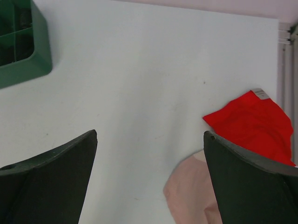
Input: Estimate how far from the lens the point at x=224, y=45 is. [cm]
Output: approx. 49.7 centimetres
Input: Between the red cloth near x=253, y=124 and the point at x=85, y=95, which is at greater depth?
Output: the point at x=85, y=95
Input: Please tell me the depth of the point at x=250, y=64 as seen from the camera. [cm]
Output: approx. 47.0 centimetres
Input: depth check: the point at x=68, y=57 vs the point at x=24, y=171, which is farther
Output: the point at x=68, y=57
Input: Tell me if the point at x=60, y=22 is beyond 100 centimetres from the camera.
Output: no
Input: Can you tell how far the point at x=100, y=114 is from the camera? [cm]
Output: approx. 45.8 centimetres
